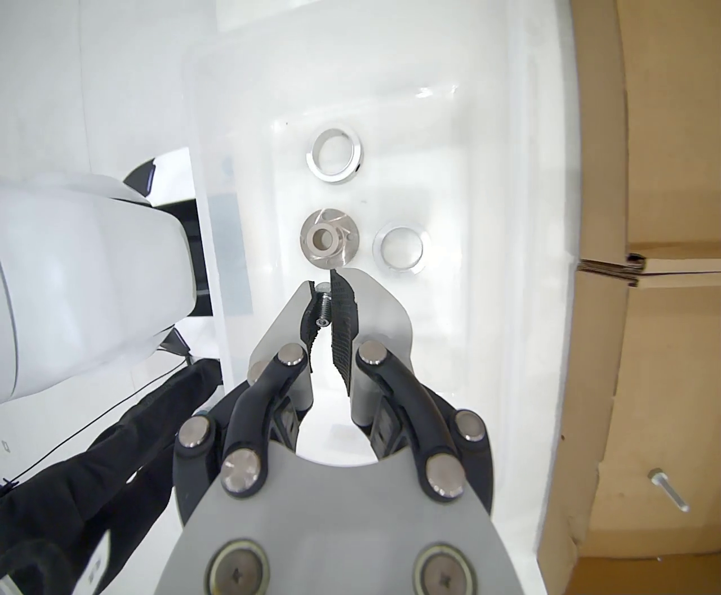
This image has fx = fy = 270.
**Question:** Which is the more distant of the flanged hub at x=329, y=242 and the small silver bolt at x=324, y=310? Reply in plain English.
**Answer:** Of the flanged hub at x=329, y=242 and the small silver bolt at x=324, y=310, the camera is farther from the flanged hub.

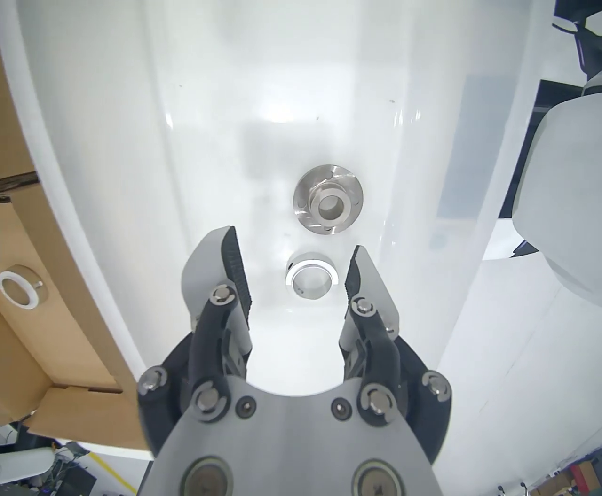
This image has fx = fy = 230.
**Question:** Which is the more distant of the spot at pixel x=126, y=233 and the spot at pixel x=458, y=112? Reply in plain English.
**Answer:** Of the spot at pixel x=126, y=233 and the spot at pixel x=458, y=112, the camera is farther from the spot at pixel x=126, y=233.

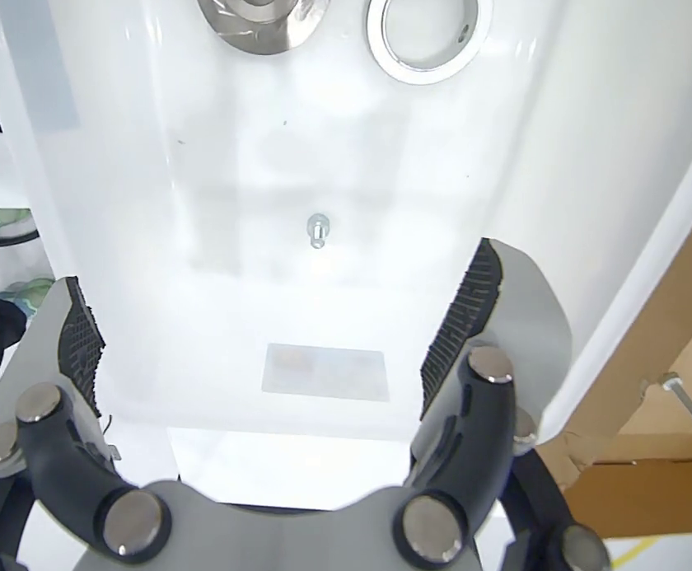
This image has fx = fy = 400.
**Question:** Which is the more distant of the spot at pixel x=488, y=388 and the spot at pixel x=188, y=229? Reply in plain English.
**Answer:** Of the spot at pixel x=488, y=388 and the spot at pixel x=188, y=229, the camera is farther from the spot at pixel x=188, y=229.

